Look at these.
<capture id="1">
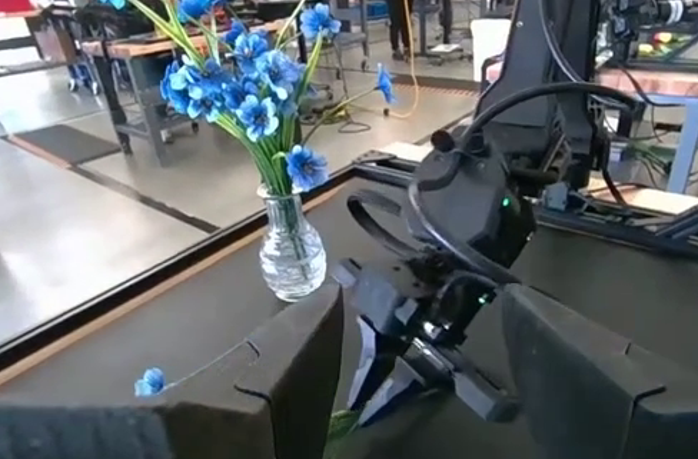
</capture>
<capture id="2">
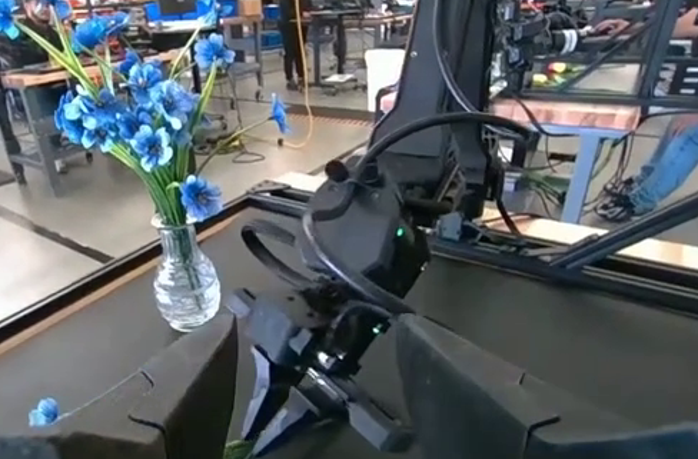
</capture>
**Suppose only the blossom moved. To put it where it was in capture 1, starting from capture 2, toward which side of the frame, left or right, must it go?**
Right.

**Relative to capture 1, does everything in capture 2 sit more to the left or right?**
Left.

